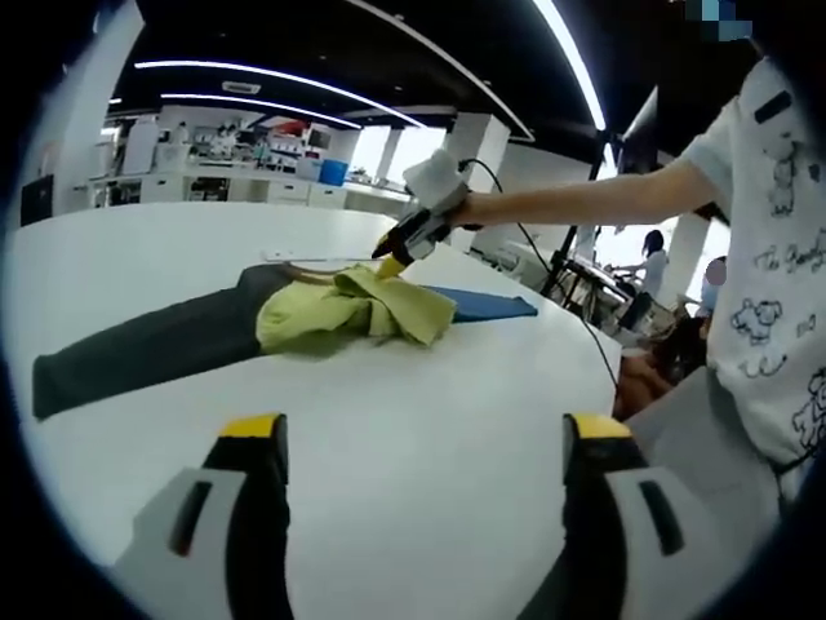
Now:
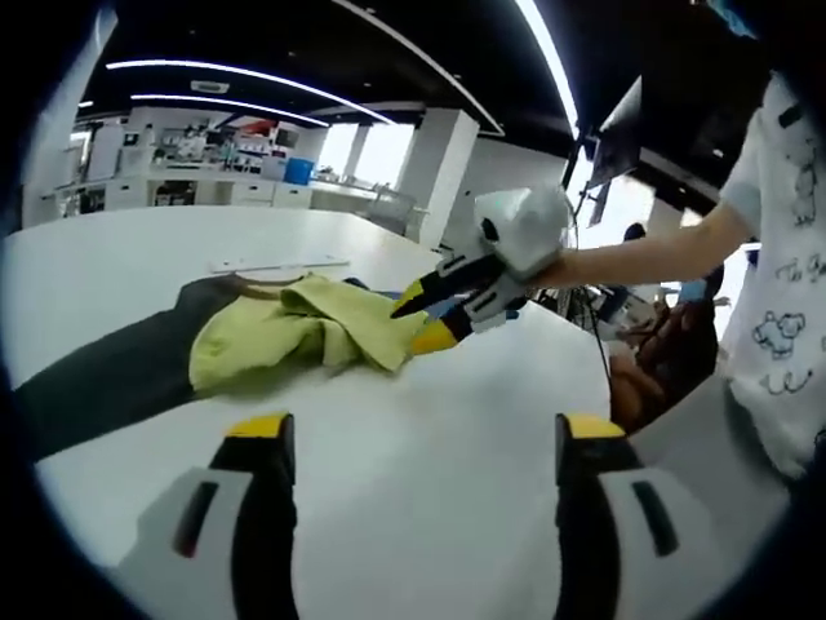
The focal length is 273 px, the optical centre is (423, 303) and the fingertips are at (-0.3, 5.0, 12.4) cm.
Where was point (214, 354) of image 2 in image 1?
[277, 322]
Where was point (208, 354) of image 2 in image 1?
[271, 322]
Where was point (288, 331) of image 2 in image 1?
[341, 307]
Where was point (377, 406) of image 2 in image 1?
[412, 375]
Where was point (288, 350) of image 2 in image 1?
[341, 322]
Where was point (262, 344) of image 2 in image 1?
[320, 315]
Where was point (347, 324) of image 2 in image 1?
[389, 305]
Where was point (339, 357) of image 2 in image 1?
[381, 330]
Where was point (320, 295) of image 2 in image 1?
[367, 281]
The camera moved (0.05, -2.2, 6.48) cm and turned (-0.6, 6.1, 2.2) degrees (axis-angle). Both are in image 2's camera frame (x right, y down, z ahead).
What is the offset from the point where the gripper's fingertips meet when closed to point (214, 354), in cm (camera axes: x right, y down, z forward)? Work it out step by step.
Same point in image 1: (277, 322)
Lens distortion: too large to triangulate
Depth by eye: about 20.2 cm
Right of the camera: about -20.1 cm
Down from the camera: about 4.9 cm
Offset = (right, down, depth) - fingertips = (-20.1, 4.9, 20.2) - (-0.3, 5.0, 12.4) = (-19.8, -0.1, 7.8) cm
Is that point where the fingertips would close? no
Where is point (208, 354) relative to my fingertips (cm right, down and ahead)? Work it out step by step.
Same point in image 1: (271, 322)
Lens distortion: too large to triangulate
Depth by eye: about 19.6 cm
Right of the camera: about -20.5 cm
Down from the camera: about 4.8 cm
Offset = (right, down, depth) - fingertips = (-20.5, 4.8, 19.6) - (-0.3, 5.0, 12.4) = (-20.2, -0.2, 7.2) cm
Is that point where the fingertips would close? no
